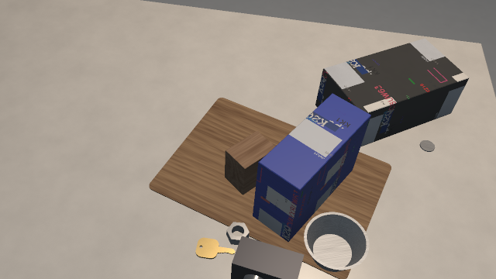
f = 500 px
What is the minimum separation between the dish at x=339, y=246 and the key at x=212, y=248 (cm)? 9
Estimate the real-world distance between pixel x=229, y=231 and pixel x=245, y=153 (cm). 11
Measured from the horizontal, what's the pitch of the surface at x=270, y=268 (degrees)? 0
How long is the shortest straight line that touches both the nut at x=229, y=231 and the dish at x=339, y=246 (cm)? 7
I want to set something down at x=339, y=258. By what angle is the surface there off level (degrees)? 0
